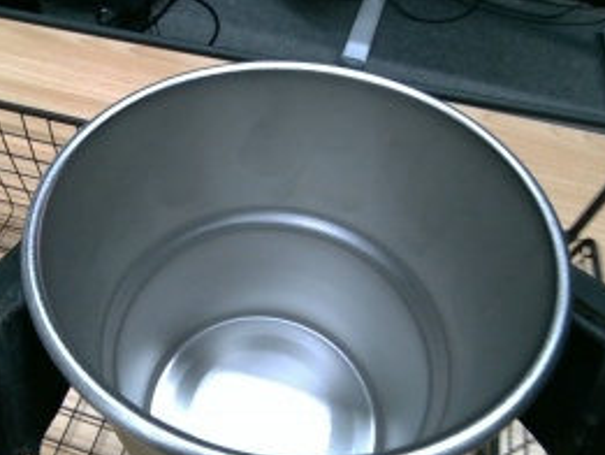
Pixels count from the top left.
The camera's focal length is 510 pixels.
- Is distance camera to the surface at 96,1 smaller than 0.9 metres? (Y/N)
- N
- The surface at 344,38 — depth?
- 1.568 metres
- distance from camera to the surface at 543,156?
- 0.328 metres
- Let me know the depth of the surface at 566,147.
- 0.337 metres
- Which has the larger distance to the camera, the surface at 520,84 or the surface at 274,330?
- the surface at 520,84
